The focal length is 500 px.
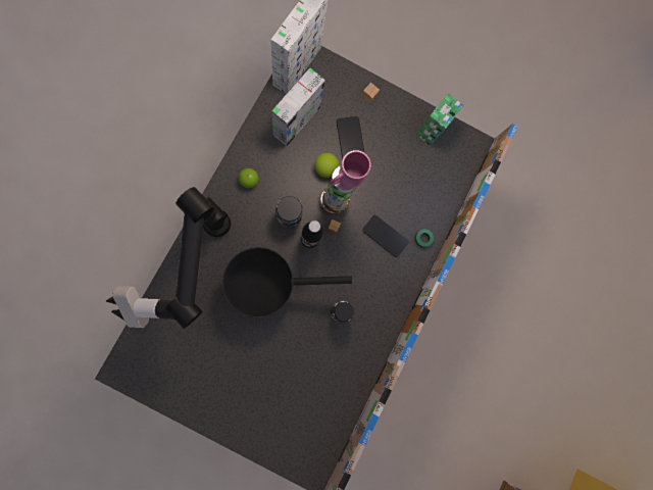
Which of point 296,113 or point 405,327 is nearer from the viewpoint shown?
point 296,113

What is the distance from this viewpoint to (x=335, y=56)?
1.657m

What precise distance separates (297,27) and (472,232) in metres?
1.331

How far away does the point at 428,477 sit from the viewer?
2.160 meters

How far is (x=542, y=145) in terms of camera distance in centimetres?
240.7

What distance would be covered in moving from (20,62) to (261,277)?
1641 millimetres

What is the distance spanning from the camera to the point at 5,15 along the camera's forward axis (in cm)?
226.7

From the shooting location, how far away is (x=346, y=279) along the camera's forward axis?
1420mm

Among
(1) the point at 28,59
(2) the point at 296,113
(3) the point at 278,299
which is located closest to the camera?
(2) the point at 296,113

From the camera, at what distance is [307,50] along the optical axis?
1523mm

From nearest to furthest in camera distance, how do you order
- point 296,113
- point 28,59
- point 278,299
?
point 296,113
point 278,299
point 28,59

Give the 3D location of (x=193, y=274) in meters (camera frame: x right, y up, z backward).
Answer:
(-0.330, -0.072, -1.244)

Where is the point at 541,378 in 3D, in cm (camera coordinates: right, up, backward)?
(96.5, -59.8, -225.9)

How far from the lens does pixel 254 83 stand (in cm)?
232.5

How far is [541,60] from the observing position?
8.089 feet

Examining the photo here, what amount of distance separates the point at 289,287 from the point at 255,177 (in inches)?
13.86

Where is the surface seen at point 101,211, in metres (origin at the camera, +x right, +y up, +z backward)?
(-0.980, 0.144, -2.190)

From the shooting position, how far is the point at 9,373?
6.798 feet

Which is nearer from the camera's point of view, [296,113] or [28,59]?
[296,113]

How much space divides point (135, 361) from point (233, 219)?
50.8cm

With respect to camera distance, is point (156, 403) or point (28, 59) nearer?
point (156, 403)

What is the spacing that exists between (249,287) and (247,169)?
0.358 metres

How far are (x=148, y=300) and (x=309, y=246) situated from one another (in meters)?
0.488
